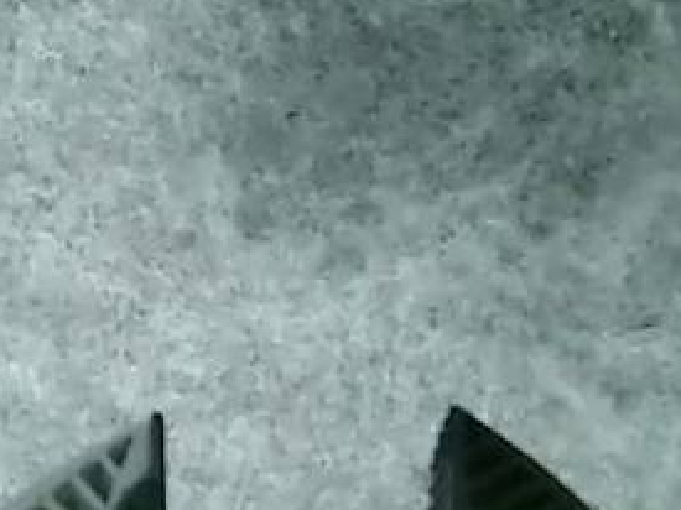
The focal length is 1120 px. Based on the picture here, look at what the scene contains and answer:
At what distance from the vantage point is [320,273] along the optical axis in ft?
0.563

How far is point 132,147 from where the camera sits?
16.0 centimetres

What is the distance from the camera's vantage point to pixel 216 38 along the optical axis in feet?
0.508

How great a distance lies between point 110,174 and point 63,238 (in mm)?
13

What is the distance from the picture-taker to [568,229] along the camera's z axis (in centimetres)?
17.2

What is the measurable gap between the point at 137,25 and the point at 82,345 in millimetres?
51

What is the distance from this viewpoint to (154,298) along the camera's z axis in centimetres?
17.0

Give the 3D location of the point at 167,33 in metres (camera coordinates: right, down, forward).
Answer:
(-0.024, -0.031, 0.153)

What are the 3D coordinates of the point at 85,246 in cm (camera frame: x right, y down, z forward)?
(-3.8, -0.1, 16.6)

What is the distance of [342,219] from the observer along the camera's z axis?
0.168m

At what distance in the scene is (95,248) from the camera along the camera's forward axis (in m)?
0.166

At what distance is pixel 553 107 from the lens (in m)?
0.164

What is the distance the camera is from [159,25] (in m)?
0.153

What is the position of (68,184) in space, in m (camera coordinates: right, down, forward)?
(-0.040, -0.010, 0.161)
